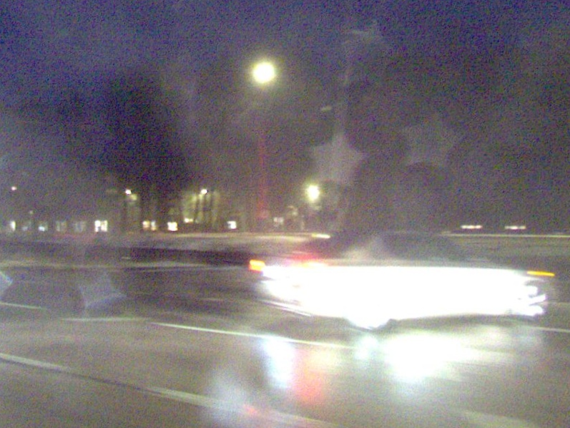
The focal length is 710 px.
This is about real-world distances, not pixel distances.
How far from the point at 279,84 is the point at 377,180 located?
40.4ft

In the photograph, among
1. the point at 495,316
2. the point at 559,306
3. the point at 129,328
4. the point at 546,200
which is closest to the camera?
the point at 129,328

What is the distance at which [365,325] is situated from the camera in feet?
35.3

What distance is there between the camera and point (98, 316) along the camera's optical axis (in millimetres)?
11447

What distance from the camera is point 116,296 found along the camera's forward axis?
14522 mm

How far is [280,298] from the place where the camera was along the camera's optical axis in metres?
9.99

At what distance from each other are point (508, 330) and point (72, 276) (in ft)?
40.6

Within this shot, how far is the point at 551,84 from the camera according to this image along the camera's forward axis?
2464 inches

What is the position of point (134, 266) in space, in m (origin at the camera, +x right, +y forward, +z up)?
(-4.62, 21.69, -1.58)

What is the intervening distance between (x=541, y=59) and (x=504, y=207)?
10501 mm

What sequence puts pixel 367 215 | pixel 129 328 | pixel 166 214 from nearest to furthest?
pixel 129 328, pixel 367 215, pixel 166 214

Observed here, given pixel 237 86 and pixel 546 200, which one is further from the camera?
pixel 237 86

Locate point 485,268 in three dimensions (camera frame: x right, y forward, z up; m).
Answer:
(2.90, 11.59, -0.80)

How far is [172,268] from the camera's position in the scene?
847 inches

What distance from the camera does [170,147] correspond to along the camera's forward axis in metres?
63.1

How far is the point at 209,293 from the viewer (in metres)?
15.8

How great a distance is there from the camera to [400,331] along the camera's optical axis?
1033 centimetres

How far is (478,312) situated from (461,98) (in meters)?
40.7

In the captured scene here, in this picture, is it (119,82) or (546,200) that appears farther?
(119,82)

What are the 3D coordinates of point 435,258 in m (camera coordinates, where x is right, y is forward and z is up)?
(2.12, 11.13, -0.64)

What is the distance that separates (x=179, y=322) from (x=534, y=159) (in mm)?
43812

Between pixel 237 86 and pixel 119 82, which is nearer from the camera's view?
pixel 237 86

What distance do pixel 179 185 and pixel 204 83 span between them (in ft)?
31.3
